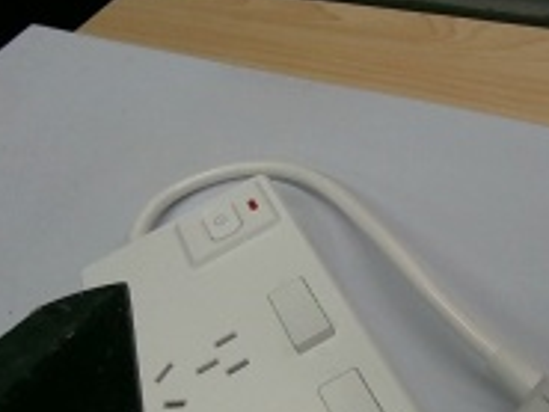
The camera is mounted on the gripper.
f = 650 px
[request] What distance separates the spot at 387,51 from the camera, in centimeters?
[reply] 38.4 centimeters
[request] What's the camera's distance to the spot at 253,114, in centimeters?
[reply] 34.9 centimeters
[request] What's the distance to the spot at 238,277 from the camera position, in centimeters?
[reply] 23.9 centimeters
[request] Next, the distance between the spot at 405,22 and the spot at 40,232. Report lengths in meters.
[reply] 0.240 meters
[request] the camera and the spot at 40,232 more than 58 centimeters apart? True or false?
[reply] false
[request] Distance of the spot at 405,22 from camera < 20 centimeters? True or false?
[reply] false
